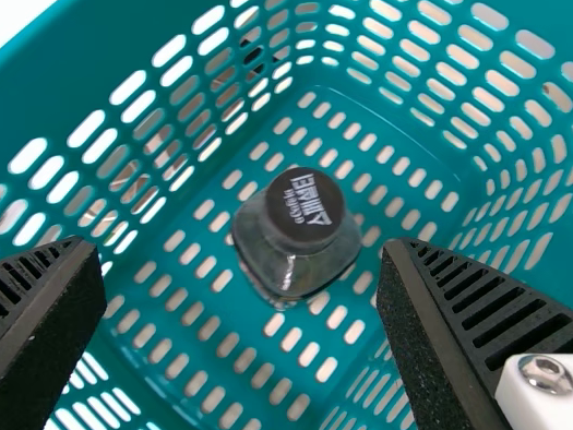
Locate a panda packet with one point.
not visible
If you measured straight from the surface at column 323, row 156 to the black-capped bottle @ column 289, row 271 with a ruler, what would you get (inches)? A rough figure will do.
around 8in
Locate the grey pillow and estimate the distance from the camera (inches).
not found
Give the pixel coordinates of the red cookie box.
not found
